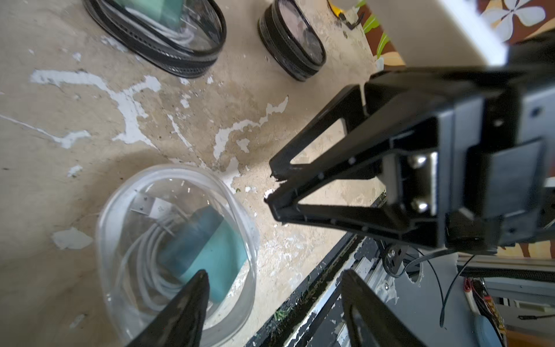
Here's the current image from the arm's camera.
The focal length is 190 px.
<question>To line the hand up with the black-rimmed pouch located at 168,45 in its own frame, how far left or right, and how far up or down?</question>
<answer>Left by 8.1cm, up by 10.1cm</answer>
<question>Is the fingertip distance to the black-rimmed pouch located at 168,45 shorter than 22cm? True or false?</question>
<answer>True</answer>
